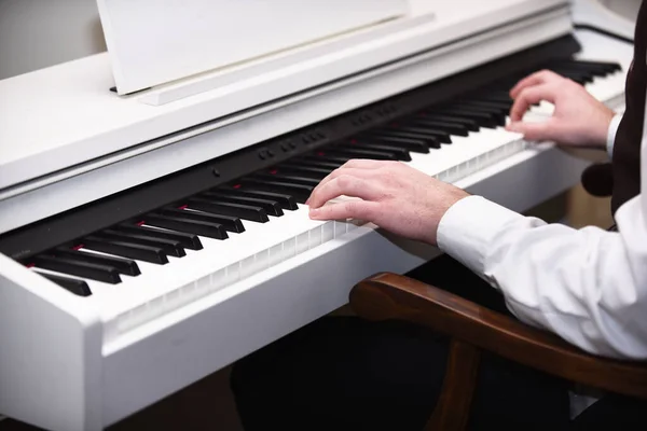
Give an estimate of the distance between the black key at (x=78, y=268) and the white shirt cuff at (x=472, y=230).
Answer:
0.4 m
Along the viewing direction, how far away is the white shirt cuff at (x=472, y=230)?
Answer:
1.5 m
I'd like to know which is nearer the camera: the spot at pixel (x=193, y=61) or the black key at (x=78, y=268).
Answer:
the black key at (x=78, y=268)
